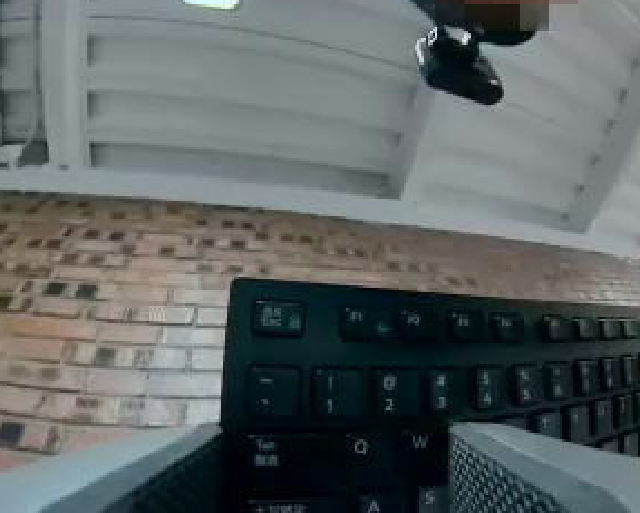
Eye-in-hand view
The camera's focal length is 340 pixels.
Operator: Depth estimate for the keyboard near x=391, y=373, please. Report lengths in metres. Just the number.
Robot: 0.098
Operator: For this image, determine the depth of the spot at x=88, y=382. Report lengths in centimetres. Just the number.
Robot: 50.8
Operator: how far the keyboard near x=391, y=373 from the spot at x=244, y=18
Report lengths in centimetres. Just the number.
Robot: 152.7
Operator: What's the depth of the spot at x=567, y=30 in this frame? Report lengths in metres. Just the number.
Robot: 1.378
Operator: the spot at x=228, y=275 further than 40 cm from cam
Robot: yes
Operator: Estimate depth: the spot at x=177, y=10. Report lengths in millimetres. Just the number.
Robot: 1136
